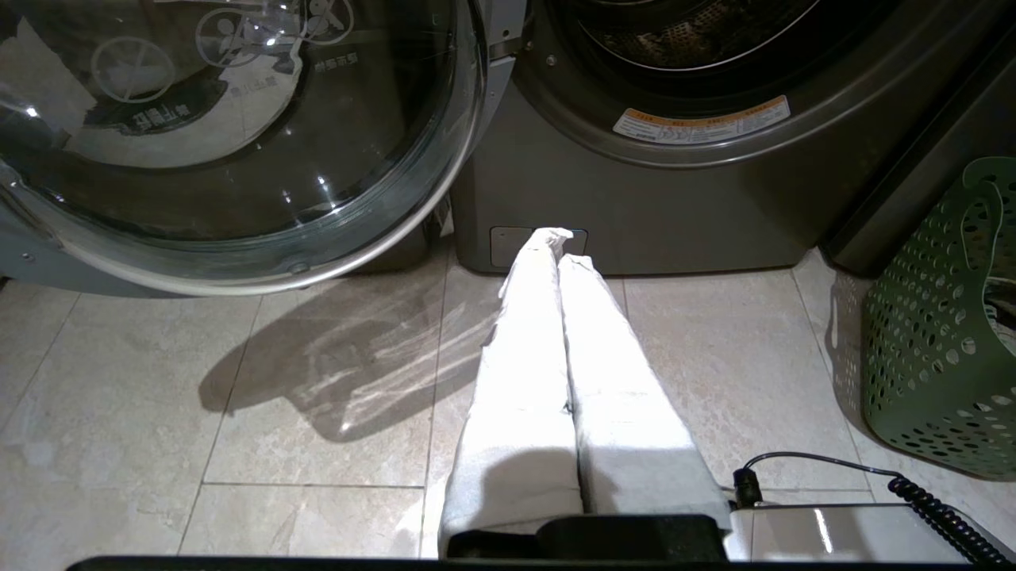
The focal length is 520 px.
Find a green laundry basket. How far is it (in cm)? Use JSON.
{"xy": [940, 362], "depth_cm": 66.3}
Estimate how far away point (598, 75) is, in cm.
69.0
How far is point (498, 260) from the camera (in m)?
0.950
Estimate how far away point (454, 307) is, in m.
0.963
